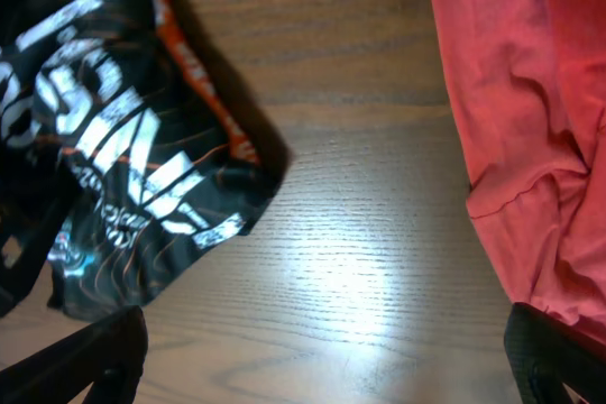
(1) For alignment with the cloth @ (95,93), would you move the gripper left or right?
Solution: Hmm, left.
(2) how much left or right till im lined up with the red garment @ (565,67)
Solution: Approximately 12.2 cm right.
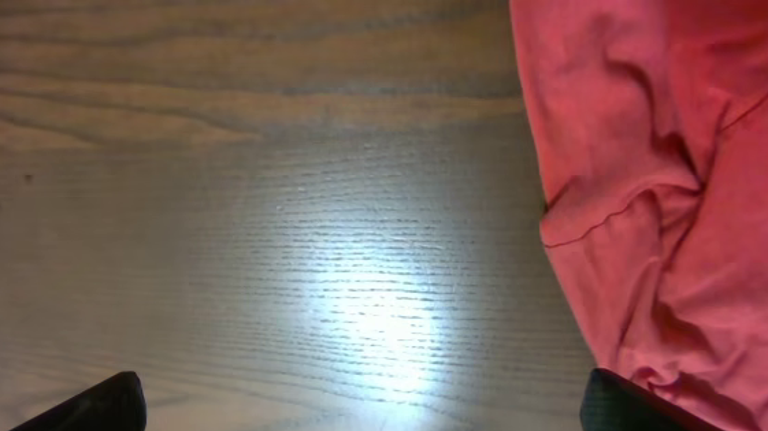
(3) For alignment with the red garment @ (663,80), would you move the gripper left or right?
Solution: Hmm, right.
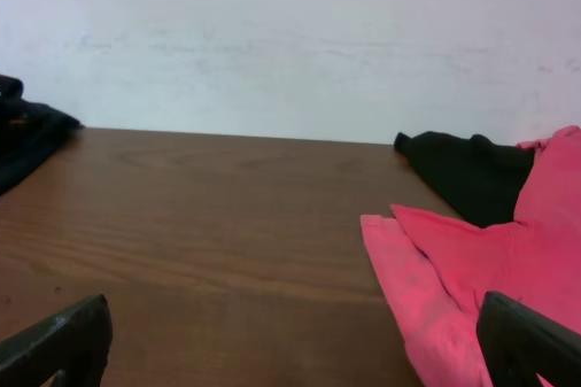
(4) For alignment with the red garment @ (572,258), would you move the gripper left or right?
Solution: Hmm, right.
